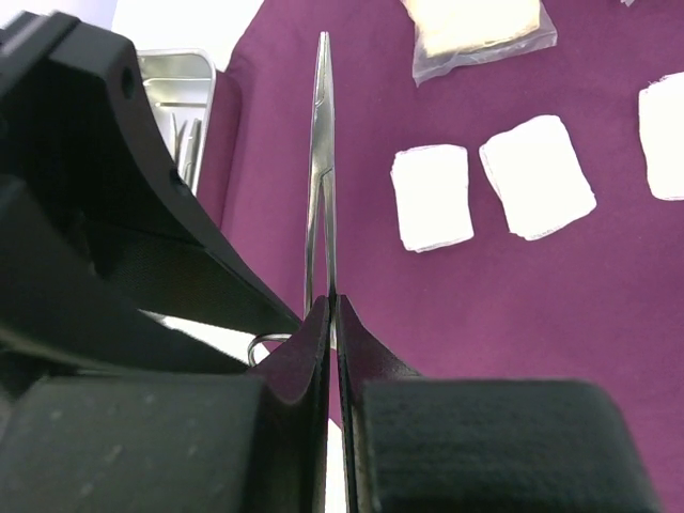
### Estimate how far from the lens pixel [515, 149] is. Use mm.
266

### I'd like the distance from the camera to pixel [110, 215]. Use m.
0.118

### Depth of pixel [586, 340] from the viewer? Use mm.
259

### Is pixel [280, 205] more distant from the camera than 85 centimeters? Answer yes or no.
no

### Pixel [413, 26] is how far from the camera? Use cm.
31.2

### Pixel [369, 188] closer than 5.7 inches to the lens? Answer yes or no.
no

